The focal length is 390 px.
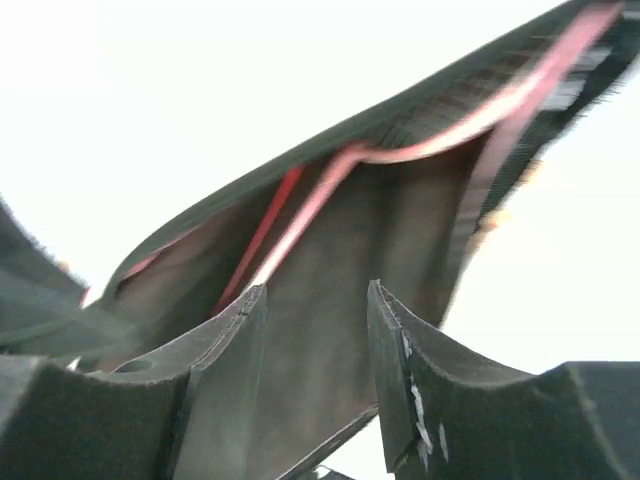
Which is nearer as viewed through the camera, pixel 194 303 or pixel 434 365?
pixel 434 365

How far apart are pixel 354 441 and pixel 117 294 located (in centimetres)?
23.5

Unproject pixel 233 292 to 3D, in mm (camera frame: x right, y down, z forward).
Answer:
(-62, 34, 280)

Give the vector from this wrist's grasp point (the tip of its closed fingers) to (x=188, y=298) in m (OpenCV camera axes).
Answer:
(-0.083, 0.015, 0.101)

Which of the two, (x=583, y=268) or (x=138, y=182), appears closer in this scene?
(x=583, y=268)

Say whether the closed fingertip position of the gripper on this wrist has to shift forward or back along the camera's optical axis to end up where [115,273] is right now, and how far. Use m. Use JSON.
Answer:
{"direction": "forward", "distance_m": 0.064}

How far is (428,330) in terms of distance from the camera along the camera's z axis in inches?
3.89

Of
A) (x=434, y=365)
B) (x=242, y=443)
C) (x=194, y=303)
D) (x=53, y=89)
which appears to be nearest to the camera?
(x=434, y=365)

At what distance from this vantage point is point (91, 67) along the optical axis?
1.515 feet

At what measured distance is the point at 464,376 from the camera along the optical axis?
0.221 ft

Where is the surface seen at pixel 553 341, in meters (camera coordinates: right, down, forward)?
(0.171, 0.071, 0.285)

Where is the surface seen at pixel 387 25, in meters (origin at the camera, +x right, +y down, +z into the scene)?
(0.058, -0.188, 0.334)

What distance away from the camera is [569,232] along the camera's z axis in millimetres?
283

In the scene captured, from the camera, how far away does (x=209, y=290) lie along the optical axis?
0.864 feet

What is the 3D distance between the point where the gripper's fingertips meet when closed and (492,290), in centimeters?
20.3

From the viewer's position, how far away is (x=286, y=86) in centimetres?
36.8

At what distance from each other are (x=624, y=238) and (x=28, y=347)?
0.383m

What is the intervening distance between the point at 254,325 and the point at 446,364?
0.210 ft

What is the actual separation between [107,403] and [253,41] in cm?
40.3

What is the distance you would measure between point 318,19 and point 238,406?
1.174ft

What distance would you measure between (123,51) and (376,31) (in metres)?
0.296

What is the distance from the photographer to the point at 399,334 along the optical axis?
0.315 ft

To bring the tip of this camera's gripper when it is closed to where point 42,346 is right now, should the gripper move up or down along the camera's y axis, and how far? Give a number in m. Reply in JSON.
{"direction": "down", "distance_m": 0.038}

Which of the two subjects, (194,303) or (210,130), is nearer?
(194,303)

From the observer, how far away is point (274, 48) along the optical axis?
0.373m

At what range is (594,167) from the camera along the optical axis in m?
0.278

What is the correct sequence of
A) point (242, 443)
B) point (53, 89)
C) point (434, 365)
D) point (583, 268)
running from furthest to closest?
point (53, 89) > point (583, 268) > point (242, 443) > point (434, 365)
